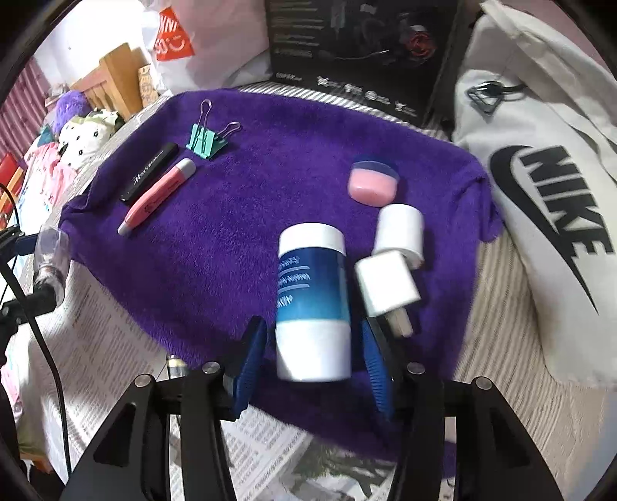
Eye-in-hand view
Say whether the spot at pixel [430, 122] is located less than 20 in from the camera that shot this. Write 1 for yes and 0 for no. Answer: 1
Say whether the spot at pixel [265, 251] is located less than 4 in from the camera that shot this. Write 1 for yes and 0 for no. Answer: 0
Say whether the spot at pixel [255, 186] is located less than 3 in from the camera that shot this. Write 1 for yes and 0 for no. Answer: 0
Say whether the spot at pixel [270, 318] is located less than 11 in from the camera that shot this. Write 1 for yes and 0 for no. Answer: 1
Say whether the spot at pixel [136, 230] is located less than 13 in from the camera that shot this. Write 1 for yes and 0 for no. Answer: 1
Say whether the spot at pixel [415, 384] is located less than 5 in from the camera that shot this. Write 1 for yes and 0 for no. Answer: 1
